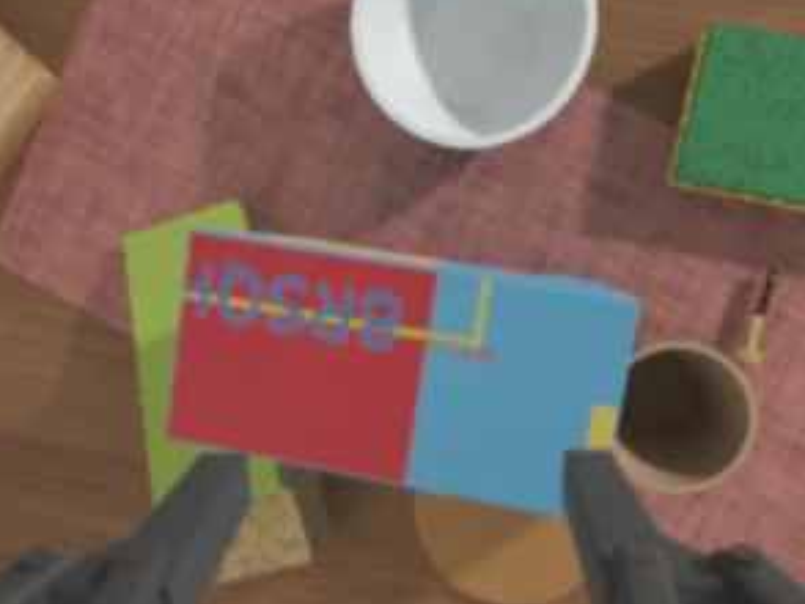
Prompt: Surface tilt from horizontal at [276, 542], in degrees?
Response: 0 deg

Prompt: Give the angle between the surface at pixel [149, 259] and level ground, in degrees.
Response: 20 deg

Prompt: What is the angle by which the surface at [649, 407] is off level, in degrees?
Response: 0 deg

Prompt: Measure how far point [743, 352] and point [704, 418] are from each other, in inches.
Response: 1.4 in

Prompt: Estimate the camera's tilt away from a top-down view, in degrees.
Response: 11 deg

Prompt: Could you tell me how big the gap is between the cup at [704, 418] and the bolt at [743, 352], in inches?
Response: 0.6 in

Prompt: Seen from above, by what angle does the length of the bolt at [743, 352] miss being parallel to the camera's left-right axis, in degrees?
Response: 74 deg

